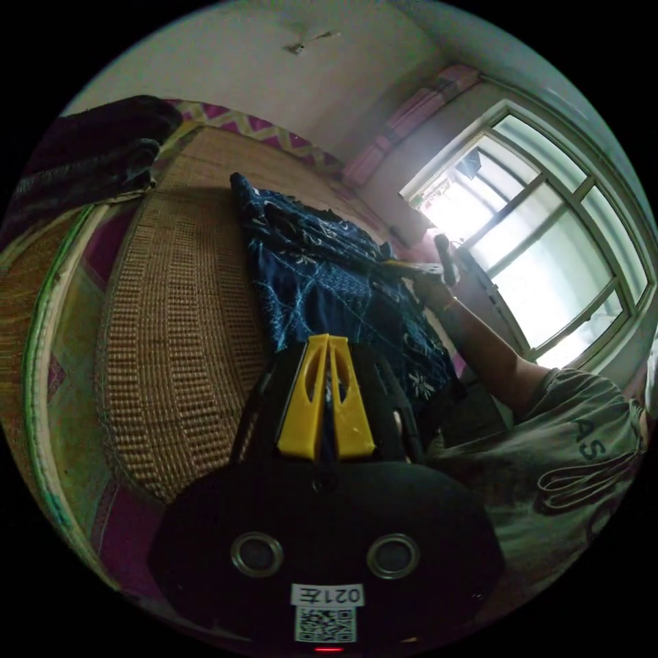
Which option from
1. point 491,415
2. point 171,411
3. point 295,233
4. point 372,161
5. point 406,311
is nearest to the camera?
point 171,411

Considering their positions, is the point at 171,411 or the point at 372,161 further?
the point at 372,161

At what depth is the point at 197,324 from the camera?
228 millimetres

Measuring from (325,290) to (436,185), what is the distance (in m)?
2.486

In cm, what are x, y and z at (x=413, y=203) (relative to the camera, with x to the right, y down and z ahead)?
(92.1, -148.5, 180.3)

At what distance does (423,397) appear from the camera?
0.456 meters

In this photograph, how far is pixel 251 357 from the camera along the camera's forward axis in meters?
0.257

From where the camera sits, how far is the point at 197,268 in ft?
0.886

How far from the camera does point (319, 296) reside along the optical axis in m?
0.399

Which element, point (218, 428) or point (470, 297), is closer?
point (218, 428)

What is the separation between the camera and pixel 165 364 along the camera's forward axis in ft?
0.575

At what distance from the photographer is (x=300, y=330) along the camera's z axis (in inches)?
12.56

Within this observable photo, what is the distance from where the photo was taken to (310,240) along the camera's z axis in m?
0.477

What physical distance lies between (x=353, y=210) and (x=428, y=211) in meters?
1.258

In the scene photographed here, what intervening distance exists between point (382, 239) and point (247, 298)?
117.1cm

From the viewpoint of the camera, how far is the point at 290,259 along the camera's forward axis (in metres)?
0.435

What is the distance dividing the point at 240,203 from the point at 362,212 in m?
1.412

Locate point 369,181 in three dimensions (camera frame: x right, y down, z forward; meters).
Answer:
(0.456, -1.922, 1.977)

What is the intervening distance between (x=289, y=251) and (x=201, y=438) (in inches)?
17.12

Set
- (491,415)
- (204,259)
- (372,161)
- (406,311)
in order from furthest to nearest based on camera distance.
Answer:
1. (372,161)
2. (491,415)
3. (406,311)
4. (204,259)

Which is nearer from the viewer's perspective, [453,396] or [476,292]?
[453,396]

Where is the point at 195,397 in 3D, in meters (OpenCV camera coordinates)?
(-0.158, 0.072, 0.181)
